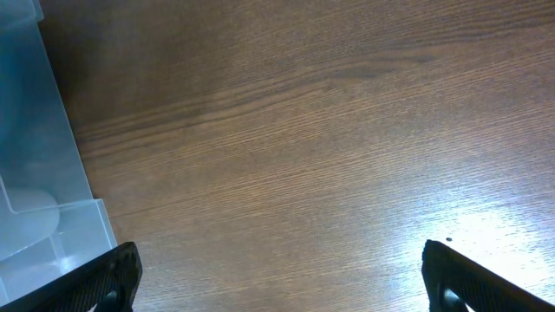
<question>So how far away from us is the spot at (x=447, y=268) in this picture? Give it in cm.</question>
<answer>That's 7.8 centimeters.</answer>
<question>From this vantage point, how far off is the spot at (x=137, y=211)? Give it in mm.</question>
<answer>The depth is 306 millimeters.</answer>
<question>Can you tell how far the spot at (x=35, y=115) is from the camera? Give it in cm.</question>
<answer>28.2 centimeters, roughly.</answer>
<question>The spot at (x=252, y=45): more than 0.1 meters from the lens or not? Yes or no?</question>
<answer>yes</answer>
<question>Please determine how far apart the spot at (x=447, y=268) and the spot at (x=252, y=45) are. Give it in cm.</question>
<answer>approx 26.0 centimeters</answer>
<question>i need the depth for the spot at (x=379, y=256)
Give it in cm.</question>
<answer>Maybe 28.0 centimeters.</answer>
